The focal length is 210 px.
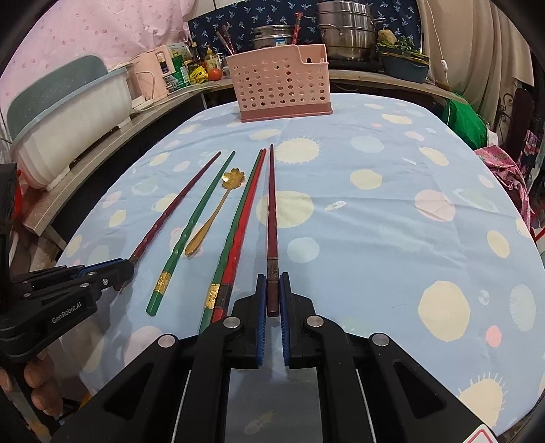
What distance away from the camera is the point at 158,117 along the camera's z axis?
46.2 centimetres

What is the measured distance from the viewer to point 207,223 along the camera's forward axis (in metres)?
0.196

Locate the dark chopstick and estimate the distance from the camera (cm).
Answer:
(271, 204), 19.1 cm

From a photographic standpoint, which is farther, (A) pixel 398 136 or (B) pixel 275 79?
(B) pixel 275 79

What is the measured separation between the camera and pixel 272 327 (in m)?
0.123

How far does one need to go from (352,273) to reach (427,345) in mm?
76

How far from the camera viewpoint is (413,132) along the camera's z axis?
0.882 ft

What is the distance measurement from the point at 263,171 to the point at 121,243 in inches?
7.57

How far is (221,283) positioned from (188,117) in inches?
31.15

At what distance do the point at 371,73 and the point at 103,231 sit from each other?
1.015 m

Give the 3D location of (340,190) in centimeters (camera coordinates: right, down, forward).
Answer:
(6.5, -3.8, 19.8)

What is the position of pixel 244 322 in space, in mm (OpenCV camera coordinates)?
(-11, 36, 74)

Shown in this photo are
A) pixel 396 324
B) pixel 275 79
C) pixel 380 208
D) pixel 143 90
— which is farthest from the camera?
pixel 143 90

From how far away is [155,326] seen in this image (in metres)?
0.131

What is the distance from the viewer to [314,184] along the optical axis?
0.686 feet

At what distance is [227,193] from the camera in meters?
0.224

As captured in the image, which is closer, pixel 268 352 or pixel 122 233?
pixel 268 352

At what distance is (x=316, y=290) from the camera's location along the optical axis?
13.5cm
